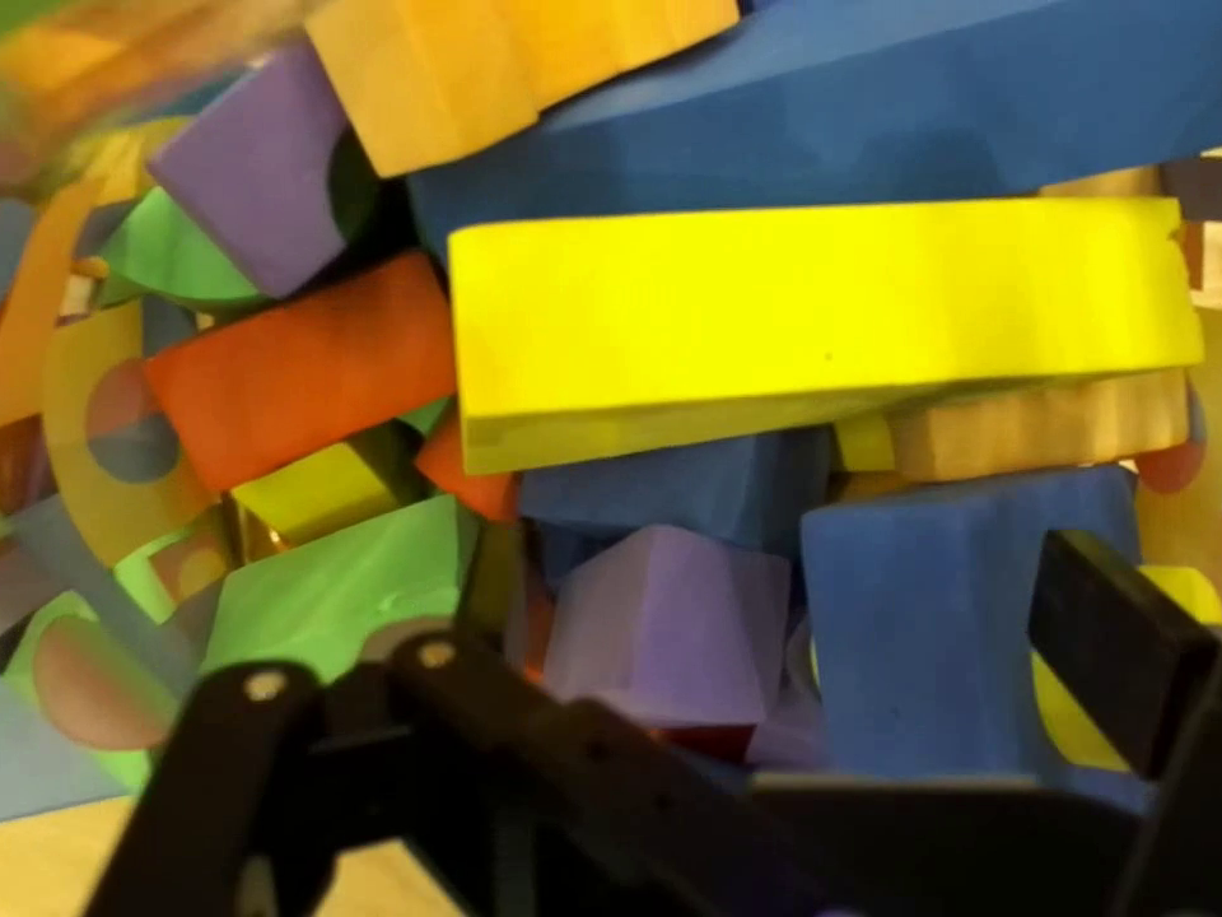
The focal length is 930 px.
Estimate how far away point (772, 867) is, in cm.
7.2
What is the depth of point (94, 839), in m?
0.379
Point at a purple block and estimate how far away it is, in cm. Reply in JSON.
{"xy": [668, 619], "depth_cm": 20.7}
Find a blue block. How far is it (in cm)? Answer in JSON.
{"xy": [856, 99], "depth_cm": 19.2}
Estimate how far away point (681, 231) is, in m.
0.175
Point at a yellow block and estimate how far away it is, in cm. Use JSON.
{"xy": [668, 329], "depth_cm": 17.4}
